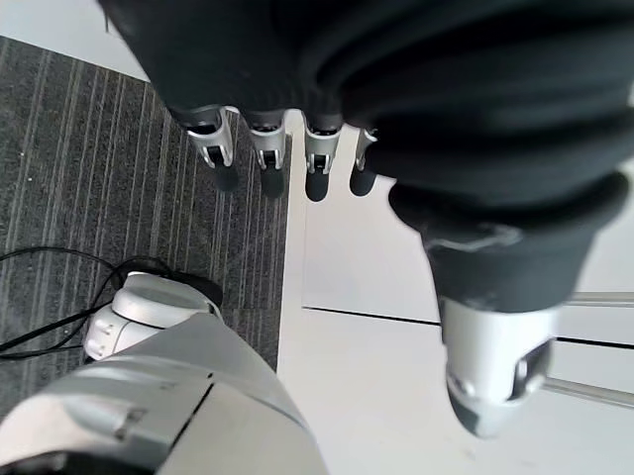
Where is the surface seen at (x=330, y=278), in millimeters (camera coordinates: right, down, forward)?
(8, 39, 522)

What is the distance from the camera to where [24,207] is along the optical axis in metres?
0.489

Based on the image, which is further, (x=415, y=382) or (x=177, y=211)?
(x=177, y=211)

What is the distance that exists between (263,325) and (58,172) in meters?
0.448

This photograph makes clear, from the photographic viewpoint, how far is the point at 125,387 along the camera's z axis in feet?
0.284

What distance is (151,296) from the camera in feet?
0.995

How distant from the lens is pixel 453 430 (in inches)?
11.50

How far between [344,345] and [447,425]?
189 millimetres

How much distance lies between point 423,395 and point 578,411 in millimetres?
142

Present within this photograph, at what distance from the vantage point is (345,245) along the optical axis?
49.2 cm

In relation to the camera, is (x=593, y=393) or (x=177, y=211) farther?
(x=177, y=211)

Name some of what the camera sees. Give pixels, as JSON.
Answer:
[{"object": "white cabinet", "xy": [387, 296]}]

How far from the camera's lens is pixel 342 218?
51.1 cm

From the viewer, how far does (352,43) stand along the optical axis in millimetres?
51

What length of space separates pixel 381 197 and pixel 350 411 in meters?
0.300

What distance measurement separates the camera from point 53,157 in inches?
20.13

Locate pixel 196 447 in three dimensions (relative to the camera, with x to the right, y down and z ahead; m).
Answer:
(-0.031, 0.046, 0.075)

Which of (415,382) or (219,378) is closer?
(219,378)
